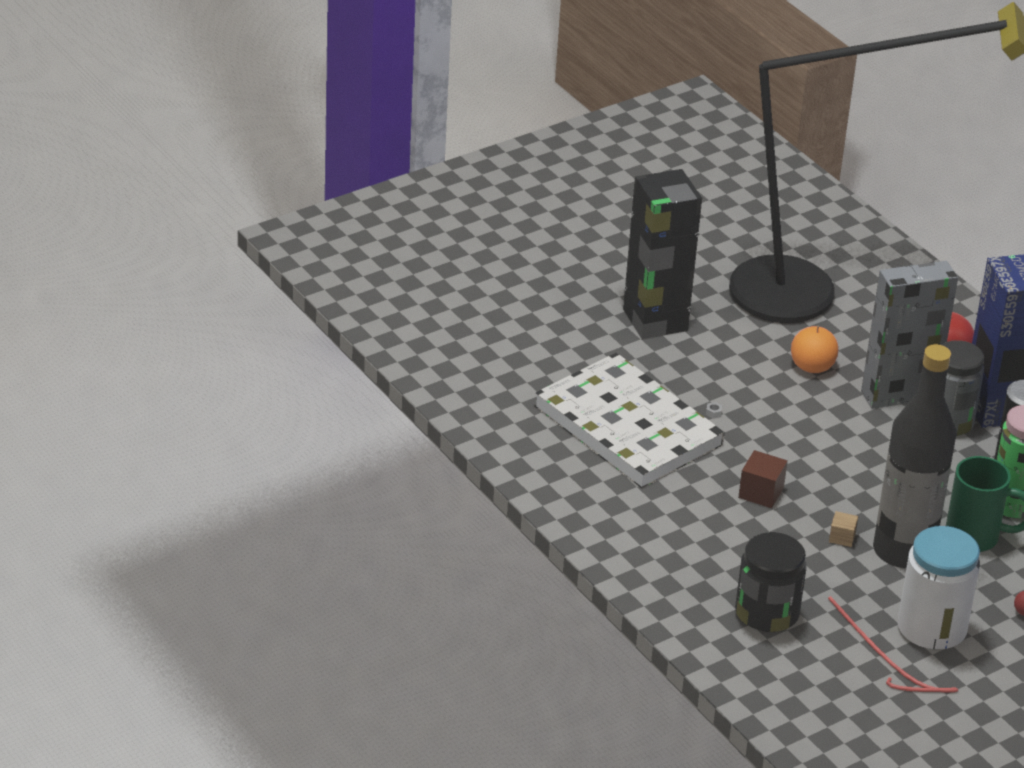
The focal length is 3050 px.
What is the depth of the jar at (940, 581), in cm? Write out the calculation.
Real size ≈ 14.6 cm
Edge pixels: (928, 648), (950, 527)
Size in pixels = √((950 - 928)² + (648 - 527)²) = 123 px
Distance from the camera = focal length × real size / size in pixels = 3050 × 14.6 / 123 = 362.0 cm
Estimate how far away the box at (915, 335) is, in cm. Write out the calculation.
Real size ≈ 10.1 cm
Edge pixels: (870, 329), (946, 340)
Size in pixels = √((946 - 870)² + (340 - 329)²) = 77 px
Distance from the camera = focal length × real size / size in pixels = 3050 × 10.1 / 77 = 400.1 cm
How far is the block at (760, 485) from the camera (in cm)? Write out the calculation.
Real size ≈ 6.0 cm
Edge pixels: (755, 502), (770, 455)
Size in pixels = √((770 - 755)² + (502 - 455)²) = 49 px
Distance from the camera = focal length × real size / size in pixels = 3050 × 6.0 / 49 = 373.5 cm
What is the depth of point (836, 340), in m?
3.970
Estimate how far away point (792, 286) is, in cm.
409.8
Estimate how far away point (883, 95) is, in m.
6.035
